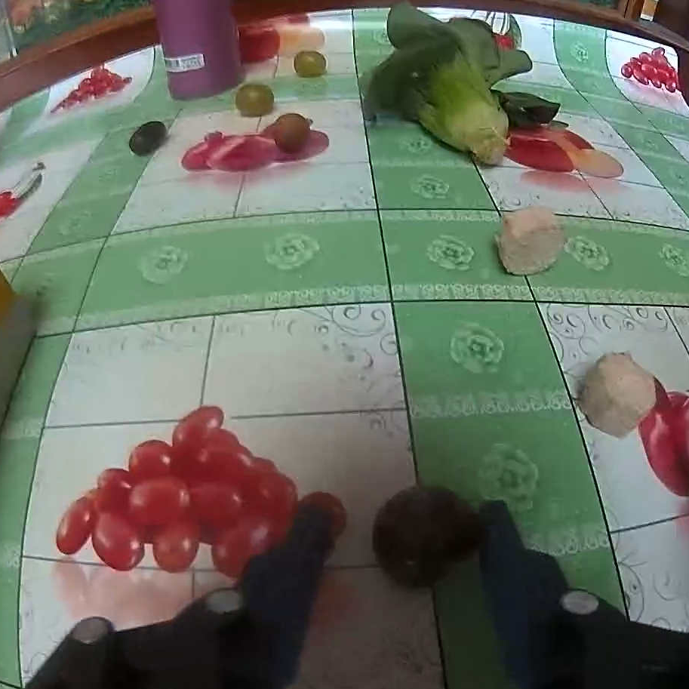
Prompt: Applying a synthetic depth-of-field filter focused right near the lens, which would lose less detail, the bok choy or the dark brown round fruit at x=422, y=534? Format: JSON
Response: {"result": "the dark brown round fruit"}

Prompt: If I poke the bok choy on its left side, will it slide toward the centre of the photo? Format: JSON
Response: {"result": "no"}

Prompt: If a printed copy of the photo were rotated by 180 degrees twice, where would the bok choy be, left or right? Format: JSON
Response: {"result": "right"}

